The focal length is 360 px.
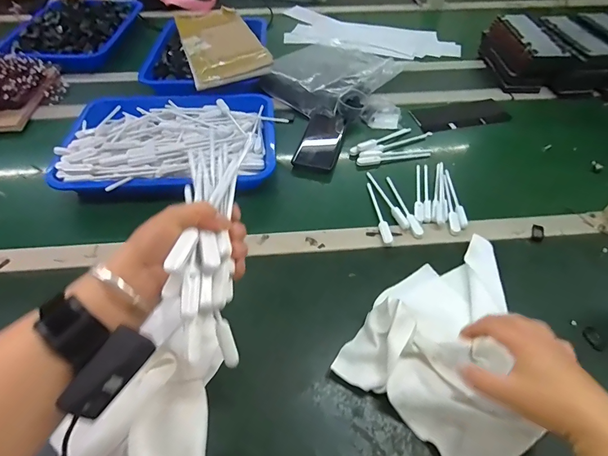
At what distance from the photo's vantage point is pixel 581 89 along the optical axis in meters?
0.844

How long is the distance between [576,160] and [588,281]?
0.984 feet

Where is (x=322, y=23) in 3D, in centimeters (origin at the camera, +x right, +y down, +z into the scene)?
(5.6, -60.2, 107.0)

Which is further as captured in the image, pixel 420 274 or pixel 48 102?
pixel 48 102

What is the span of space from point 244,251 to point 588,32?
0.954 meters

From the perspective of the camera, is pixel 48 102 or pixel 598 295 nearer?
pixel 598 295

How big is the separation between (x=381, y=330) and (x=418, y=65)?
700 millimetres

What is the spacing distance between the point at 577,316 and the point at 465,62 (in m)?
0.715

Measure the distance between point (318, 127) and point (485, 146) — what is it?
1.094ft

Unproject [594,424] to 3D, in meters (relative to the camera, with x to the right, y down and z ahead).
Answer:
(0.215, 0.146, 0.270)

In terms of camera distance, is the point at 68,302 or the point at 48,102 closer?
the point at 68,302

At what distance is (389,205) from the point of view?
0.589 metres

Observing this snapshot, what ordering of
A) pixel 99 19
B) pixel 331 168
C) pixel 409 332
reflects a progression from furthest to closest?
pixel 99 19
pixel 331 168
pixel 409 332

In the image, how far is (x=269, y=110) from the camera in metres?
0.718

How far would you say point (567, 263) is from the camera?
519mm

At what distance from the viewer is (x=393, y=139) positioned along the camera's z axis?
2.344ft

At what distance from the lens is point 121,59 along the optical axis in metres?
1.042

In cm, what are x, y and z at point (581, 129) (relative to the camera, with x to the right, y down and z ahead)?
(56.2, -19.9, 73.7)

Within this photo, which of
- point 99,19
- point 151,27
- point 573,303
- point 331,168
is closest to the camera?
point 573,303

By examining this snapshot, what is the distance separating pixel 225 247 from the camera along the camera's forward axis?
32.0cm

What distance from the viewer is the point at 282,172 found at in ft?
2.185

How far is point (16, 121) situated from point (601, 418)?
3.277 ft

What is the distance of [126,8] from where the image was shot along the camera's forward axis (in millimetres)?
1045
